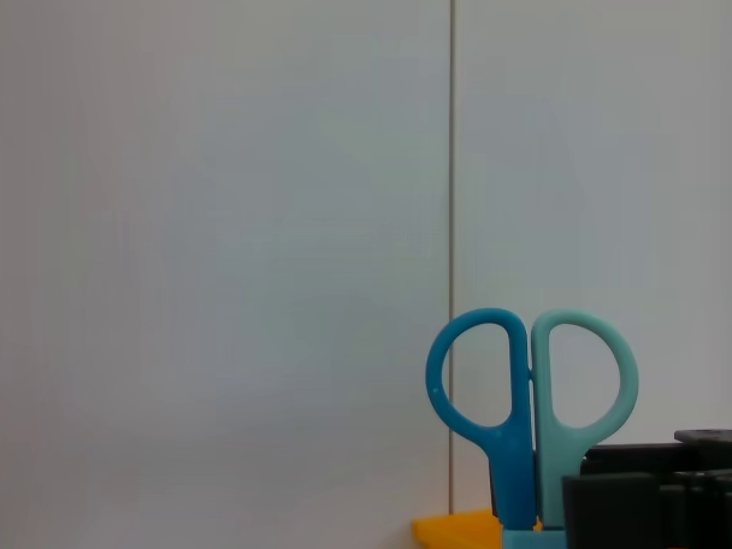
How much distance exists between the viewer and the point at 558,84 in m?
0.580

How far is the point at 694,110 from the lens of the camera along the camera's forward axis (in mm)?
683

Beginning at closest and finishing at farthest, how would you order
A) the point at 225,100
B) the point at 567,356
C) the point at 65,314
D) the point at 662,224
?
the point at 65,314, the point at 225,100, the point at 567,356, the point at 662,224

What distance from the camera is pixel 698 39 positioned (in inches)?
27.17

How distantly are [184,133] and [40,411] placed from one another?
0.541 ft

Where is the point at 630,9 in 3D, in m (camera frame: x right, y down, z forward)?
(0.226, -0.228, 0.634)

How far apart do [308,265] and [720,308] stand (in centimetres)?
44.5

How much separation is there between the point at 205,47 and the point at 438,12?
180 millimetres

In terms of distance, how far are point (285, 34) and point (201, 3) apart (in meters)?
0.054

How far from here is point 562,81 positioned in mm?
584

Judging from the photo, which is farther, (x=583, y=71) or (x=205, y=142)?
(x=583, y=71)

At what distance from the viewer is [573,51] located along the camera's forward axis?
0.592 meters

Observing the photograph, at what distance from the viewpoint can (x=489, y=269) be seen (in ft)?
1.751

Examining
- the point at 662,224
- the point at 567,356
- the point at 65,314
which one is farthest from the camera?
the point at 662,224

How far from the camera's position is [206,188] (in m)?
0.416

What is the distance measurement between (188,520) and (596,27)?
48.8cm

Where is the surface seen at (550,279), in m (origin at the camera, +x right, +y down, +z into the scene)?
(0.143, 0.004, 0.570)

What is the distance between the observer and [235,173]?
426mm

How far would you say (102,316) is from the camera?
0.382 m

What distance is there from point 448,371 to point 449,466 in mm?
65

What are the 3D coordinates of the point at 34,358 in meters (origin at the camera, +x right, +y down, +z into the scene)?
(-0.163, 0.041, 0.364)

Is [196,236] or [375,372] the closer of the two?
[196,236]

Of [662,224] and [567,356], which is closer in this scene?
[567,356]
